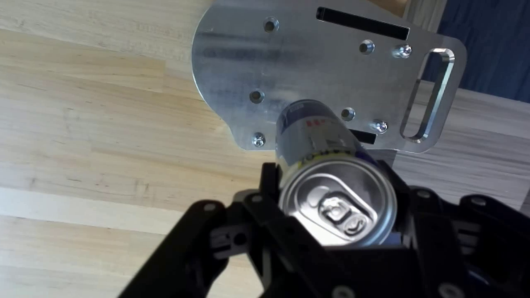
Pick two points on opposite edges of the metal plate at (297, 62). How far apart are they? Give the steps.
Actual size ≈ 29.3 cm
Opposite edges: (193, 73), (461, 77)
Size in pixels = √((461 - 193)² + (77 - 73)²) = 268 px
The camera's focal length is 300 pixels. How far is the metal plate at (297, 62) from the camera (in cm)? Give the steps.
Depth = focal length × actual size / size in pixels = 300 × 29.3 / 268 = 32.8 cm
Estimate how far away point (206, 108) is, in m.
0.326
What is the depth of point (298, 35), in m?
0.307
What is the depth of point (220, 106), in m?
0.318
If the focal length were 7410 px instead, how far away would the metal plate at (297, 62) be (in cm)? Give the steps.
Depth = focal length × actual size / size in pixels = 7410 × 29.3 / 268 = 810.1 cm
